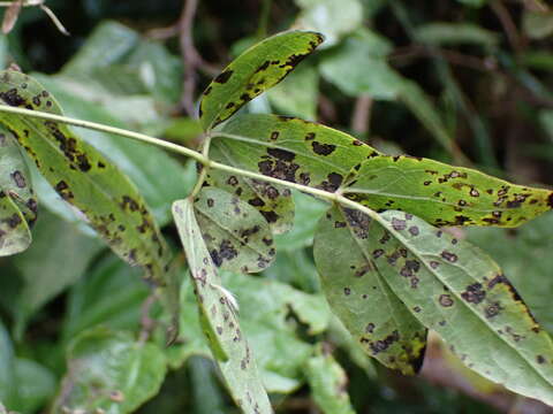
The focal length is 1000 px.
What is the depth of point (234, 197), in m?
0.26
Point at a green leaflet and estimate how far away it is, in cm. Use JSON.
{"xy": [365, 293], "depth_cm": 25.7}
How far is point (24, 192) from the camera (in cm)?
26.7
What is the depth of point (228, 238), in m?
0.26
